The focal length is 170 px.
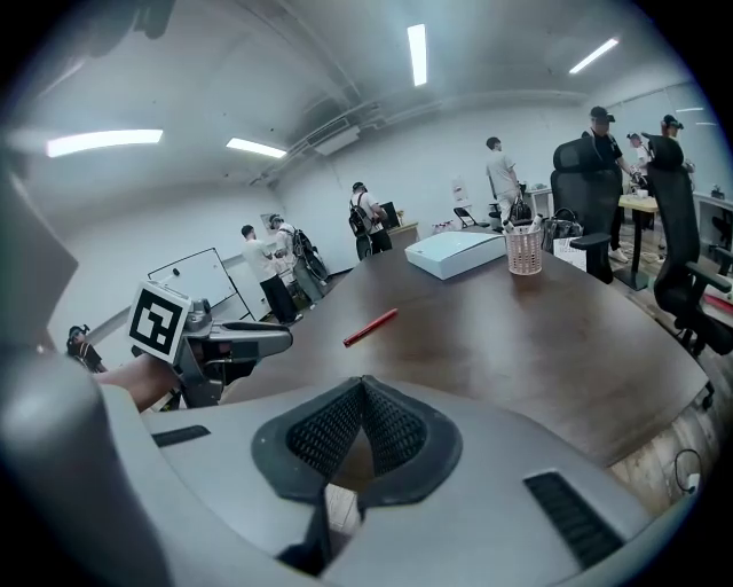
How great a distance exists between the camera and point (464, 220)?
9.640ft

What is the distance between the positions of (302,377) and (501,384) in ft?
1.065

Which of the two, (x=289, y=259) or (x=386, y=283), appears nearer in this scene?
(x=386, y=283)

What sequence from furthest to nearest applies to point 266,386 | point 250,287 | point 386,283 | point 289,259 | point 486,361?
point 250,287, point 289,259, point 386,283, point 266,386, point 486,361

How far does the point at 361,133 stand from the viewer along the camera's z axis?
10.138 ft

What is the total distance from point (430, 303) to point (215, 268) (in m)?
3.393

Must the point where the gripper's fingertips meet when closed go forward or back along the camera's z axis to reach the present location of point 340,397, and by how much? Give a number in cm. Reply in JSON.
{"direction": "back", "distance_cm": 1.9}

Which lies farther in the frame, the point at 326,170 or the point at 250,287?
the point at 326,170

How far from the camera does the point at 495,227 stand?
9.931 ft

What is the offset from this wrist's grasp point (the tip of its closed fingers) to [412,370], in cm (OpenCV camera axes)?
(8.0, 6.7, 13.2)

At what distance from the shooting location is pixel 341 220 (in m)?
4.051

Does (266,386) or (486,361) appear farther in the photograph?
(266,386)

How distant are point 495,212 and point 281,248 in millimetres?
4041

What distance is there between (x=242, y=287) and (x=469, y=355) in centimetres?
379.9

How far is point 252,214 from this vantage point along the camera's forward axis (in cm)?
343.1

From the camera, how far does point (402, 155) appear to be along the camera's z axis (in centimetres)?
307.1

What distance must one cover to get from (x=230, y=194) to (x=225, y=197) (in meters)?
0.196

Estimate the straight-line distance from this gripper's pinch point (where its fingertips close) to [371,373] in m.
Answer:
0.178

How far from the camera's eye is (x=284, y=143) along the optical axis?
9.503 ft

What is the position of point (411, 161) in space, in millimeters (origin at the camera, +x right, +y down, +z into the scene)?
(1002, -2711, 3069)

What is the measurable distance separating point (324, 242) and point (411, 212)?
90.64 inches

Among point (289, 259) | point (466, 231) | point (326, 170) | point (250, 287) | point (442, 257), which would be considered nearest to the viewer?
point (442, 257)

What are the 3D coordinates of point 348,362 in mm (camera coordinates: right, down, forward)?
(-28, 134, 306)

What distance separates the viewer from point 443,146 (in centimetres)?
274.3

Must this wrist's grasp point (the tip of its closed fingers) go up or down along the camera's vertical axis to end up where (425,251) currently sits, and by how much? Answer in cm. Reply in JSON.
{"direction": "up", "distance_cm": 18.7}

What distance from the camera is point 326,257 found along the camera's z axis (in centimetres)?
456.2

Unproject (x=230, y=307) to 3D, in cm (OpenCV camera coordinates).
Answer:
(-237.3, 31.2, 263.6)
